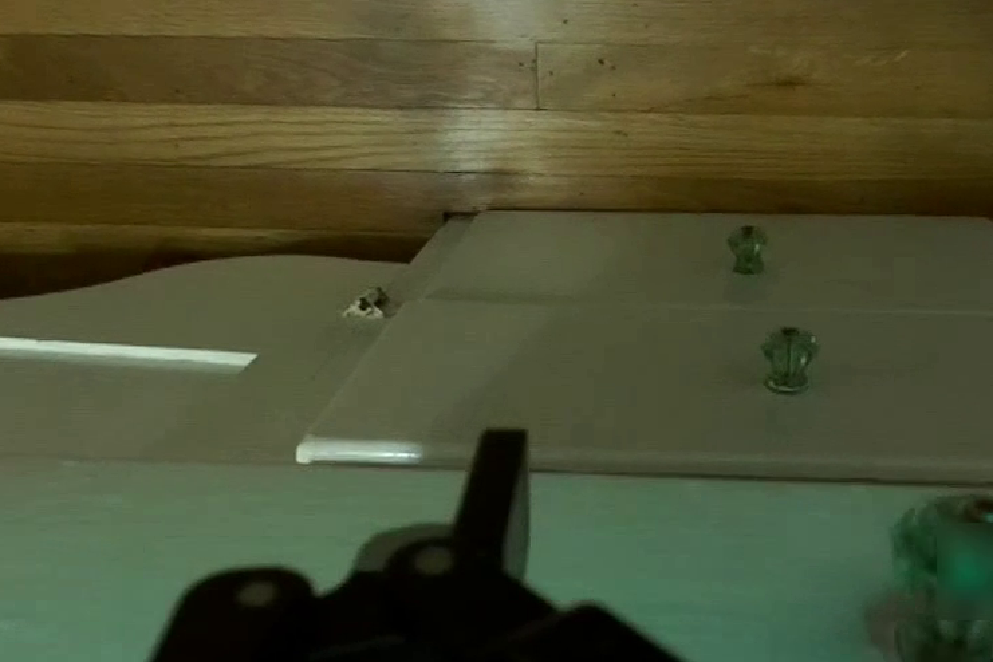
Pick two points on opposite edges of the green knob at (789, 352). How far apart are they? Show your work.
Actual size ≈ 3.4 cm
Edges: (789, 327), (789, 393)
Size in pixels = 393 - 327 = 66 px
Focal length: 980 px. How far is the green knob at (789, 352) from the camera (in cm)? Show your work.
Distance from the camera = focal length · actual size / size in pixels = 980 · 3.4 / 66 = 50.5 cm
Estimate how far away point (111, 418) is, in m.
0.519
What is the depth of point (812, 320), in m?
0.612
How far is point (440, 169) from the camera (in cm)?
90.8
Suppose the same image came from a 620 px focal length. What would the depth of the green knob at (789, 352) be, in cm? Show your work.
Distance from the camera = focal length · actual size / size in pixels = 620 · 3.4 / 66 = 31.9 cm
